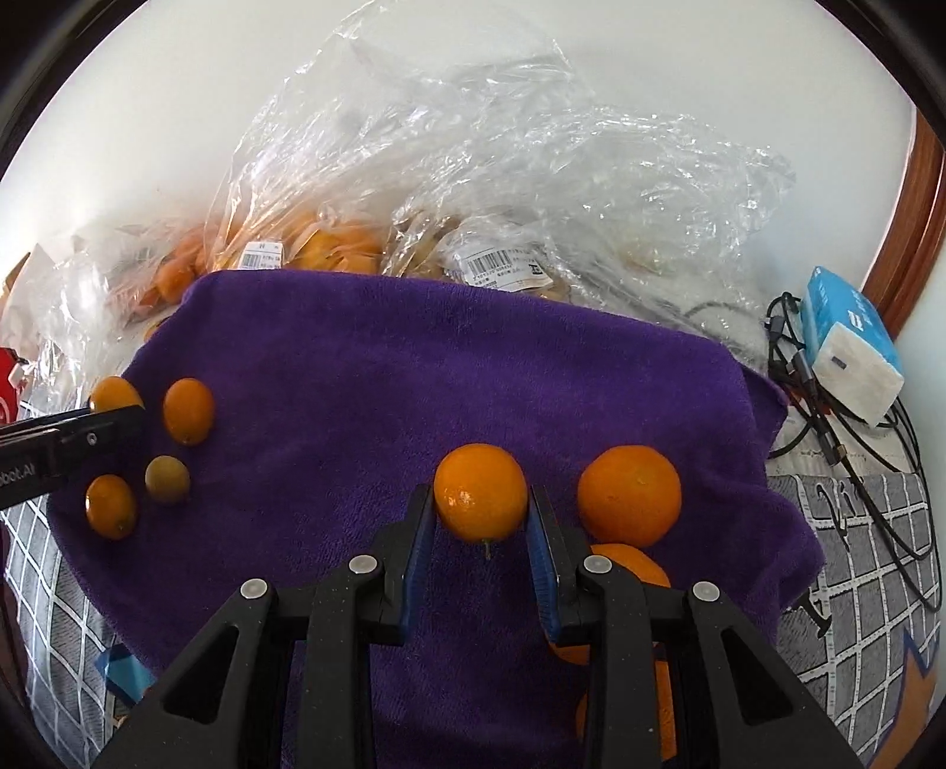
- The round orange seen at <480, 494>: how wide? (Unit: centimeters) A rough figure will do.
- 3cm
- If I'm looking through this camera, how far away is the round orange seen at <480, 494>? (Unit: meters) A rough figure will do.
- 0.10m
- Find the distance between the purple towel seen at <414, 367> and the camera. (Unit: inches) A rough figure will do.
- 7in
